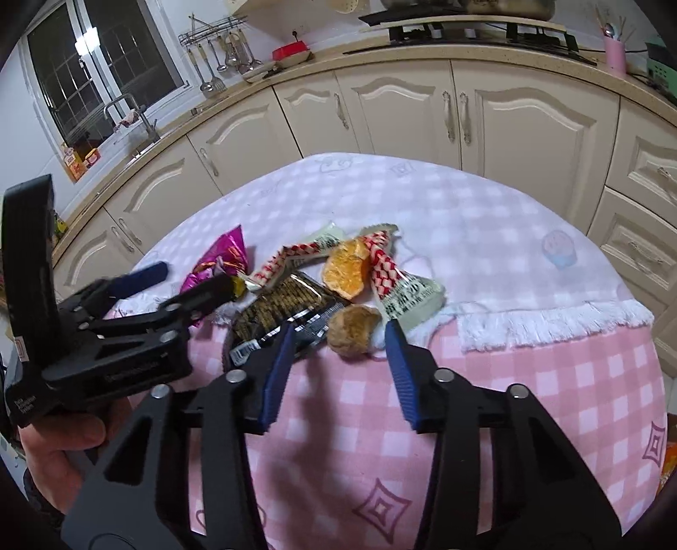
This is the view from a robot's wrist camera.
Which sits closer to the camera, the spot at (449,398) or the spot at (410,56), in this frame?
The spot at (449,398), it seems.
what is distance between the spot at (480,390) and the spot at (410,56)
Looks like 70.5 cm.
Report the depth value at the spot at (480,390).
Somewhere near 7.1 cm.
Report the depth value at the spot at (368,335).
Its depth is about 12.3 cm.
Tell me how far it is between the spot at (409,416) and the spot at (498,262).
Approximately 10.8 cm.
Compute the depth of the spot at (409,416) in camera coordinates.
The depth is 7.0 cm.
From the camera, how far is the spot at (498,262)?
Close to 13.5 cm.
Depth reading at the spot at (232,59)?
115.0 cm from the camera.
